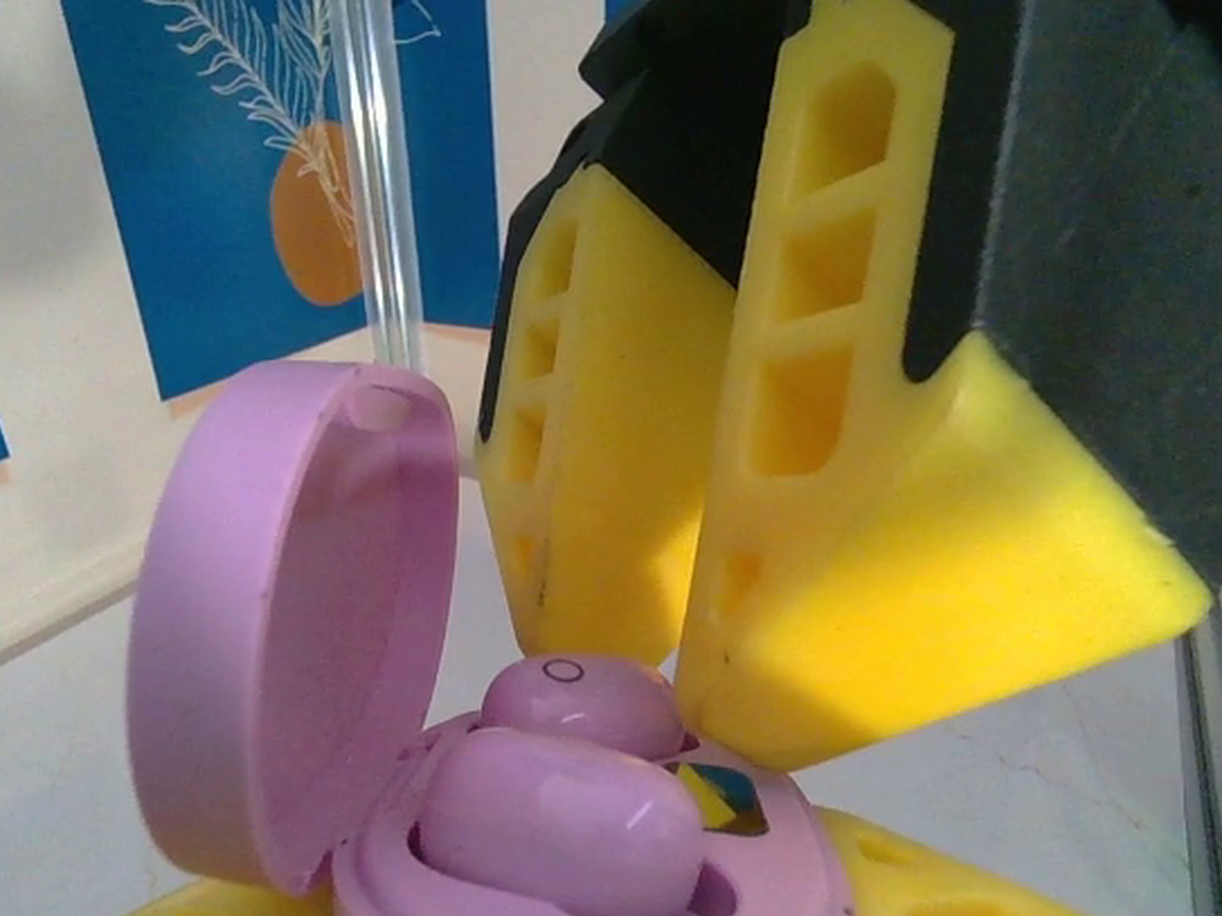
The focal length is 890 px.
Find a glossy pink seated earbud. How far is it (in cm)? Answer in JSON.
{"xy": [543, 811], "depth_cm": 6.0}
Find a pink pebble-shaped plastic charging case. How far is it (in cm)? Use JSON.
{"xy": [293, 595], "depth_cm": 6.8}
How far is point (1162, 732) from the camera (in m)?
0.515
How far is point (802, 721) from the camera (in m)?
0.074
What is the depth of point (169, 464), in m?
0.714
